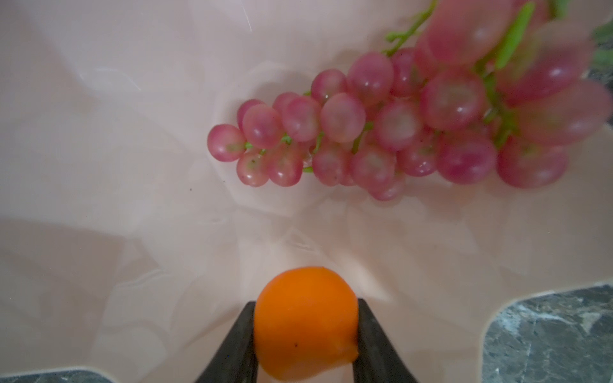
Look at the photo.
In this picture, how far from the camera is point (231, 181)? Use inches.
It's about 4.9 inches away.
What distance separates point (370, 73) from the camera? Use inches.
Around 3.2 inches.
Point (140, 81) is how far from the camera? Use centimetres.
Looks like 10.5 centimetres.
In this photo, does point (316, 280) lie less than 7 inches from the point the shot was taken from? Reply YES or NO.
YES
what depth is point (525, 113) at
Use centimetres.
Looks like 6.5 centimetres.
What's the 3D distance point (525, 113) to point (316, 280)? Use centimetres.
8.3 centimetres or so.
